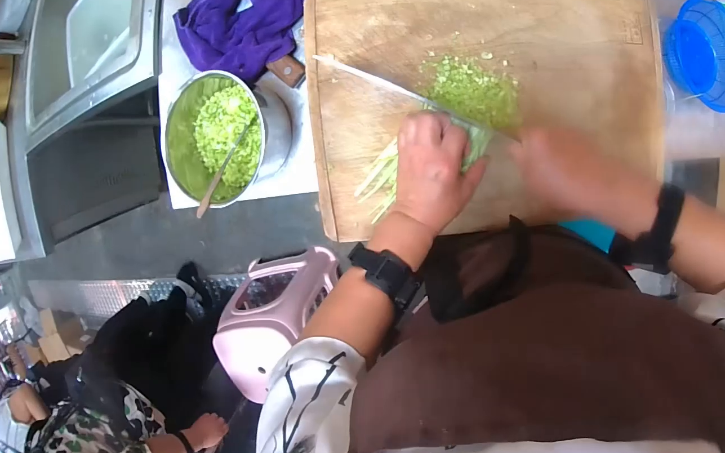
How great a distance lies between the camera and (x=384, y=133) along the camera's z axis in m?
0.410

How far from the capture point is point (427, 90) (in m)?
0.381

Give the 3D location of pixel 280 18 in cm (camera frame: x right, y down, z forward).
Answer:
(-12.4, -26.1, 38.8)

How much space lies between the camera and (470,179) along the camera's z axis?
373 mm

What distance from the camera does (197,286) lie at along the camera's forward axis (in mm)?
1400

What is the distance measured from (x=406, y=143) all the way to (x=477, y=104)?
9.8 cm

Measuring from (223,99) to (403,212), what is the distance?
282 mm

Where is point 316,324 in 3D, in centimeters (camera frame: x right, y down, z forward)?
(-4.8, 9.5, 33.1)

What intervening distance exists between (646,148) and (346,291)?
44.4 cm

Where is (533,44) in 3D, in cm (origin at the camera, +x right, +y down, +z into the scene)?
(19.7, -22.3, 34.3)

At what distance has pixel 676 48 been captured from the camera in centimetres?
31.0

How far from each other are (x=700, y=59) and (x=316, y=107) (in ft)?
1.988

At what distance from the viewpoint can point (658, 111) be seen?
0.335 meters

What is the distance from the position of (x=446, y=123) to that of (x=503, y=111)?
83 millimetres

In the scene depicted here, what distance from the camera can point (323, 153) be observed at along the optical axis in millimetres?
429

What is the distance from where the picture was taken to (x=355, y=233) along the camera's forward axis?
45.8cm

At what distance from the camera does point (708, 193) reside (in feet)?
2.672
